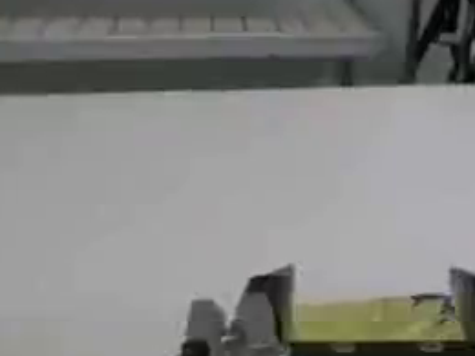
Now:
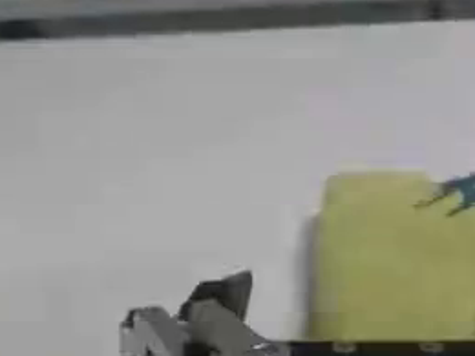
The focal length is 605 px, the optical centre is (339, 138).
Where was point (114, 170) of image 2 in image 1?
[23, 236]
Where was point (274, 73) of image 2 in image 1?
[186, 137]
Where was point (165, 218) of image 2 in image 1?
[75, 285]
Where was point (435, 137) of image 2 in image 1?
[334, 203]
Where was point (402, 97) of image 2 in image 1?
[306, 163]
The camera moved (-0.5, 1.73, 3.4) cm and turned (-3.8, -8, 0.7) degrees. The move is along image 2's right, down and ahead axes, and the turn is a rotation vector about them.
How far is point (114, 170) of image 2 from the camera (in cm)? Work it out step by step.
Same point in image 1: (23, 236)
Lens distortion: small
With the camera's turn undone = (23, 236) rotated by (3.8, 8, -0.7) degrees = (127, 194)
Parallax in y = 194 - 170 = 24 px
Pixels from centre = 194 - 138 = 56 px
Depth = (focal length × move down - pixels from centre × move ahead) / parallax = (605 × 1.73 - 56 × 3.4) / 24 = (1046.65 - 190.4) / 24 = 856.25 / 24 = 35.7 cm
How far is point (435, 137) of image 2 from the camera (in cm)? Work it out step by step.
Same point in image 1: (334, 203)
Lens distortion: small
With the camera's turn undone = (334, 203) rotated by (3.8, 8, -0.7) degrees = (419, 163)
Parallax in y = 163 - 137 = 26 px
Pixels from centre = 163 - 138 = 25 px
Depth = (focal length × move down - pixels from centre × move ahead) / parallax = (605 × 1.73 - 25 × 3.4) / 26 = (1046.65 - 85) / 26 = 961.65 / 26 = 37.0 cm
